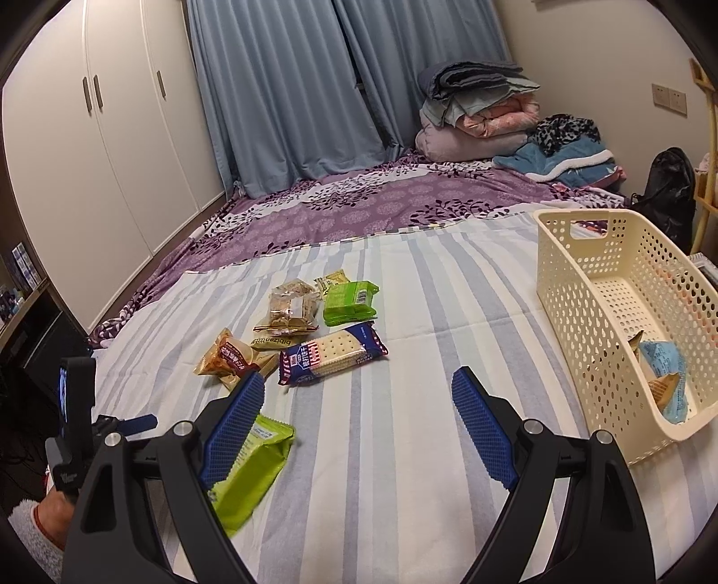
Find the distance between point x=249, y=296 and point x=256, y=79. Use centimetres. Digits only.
137.9

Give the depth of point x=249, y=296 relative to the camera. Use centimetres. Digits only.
50.6

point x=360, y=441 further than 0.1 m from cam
yes

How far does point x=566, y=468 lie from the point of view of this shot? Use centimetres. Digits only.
5.4

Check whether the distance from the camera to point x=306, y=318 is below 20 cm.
no

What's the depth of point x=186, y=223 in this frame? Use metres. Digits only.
1.114

